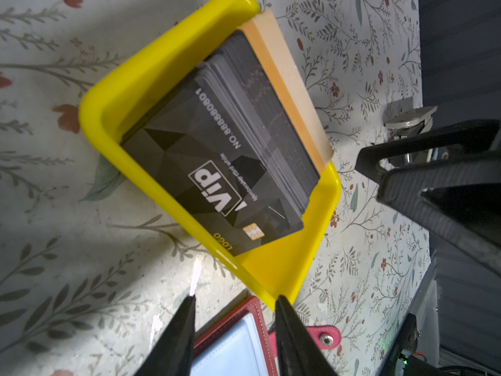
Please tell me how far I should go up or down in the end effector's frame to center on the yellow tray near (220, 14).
Up: 10.8 centimetres.

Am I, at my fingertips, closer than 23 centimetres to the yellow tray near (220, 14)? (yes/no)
Yes.

